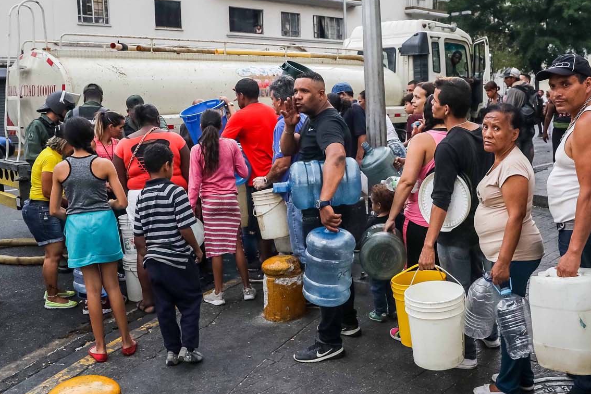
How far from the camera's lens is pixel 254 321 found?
5321 millimetres

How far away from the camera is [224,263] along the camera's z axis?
7.14 m

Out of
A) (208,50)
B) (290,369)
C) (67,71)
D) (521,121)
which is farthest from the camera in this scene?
(208,50)

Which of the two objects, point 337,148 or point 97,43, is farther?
point 97,43

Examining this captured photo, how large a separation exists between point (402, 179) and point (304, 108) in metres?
0.90

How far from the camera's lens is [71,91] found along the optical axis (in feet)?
29.0

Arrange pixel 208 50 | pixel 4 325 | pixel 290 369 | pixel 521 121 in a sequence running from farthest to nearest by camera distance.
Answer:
pixel 208 50 > pixel 4 325 > pixel 290 369 > pixel 521 121

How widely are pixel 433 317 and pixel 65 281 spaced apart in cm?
471

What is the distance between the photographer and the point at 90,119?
7482mm

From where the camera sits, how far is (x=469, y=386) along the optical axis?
3872mm

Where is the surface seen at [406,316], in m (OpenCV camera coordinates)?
(0.72, 0.77, 3.99)

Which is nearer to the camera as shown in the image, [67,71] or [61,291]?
[61,291]

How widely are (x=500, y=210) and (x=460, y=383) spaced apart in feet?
3.84

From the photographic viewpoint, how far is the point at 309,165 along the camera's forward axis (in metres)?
4.68

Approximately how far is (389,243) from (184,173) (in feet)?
8.17

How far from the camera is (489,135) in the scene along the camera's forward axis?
11.6ft

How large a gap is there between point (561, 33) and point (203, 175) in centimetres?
3363

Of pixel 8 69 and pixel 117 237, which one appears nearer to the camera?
pixel 117 237

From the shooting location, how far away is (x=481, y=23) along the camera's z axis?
37079mm

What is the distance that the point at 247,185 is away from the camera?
6.57 m

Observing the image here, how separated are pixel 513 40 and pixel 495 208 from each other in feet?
118

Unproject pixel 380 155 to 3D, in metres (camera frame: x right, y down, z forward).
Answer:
(0.79, -0.39, 5.72)

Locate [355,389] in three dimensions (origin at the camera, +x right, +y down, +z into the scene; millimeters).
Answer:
(385, 1224, 3967)
